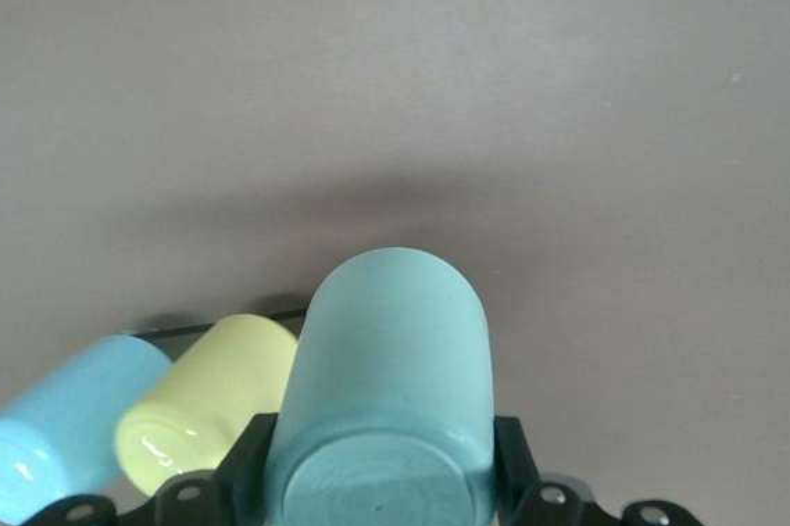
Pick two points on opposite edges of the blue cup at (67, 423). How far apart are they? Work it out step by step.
Real span ≈ 6.4 cm
Edge pixels: (39, 383), (110, 484)
Span in the image = √((110 − 39)² + (484 − 383)²) = 123 px
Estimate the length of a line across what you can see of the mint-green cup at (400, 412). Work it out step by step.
Real span ≈ 5.6 cm
Edge pixels: (281, 412), (493, 412)
Span in the image = 493 − 281 = 212 px
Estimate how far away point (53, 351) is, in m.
0.40
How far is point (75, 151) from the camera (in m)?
0.37
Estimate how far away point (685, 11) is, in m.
0.35
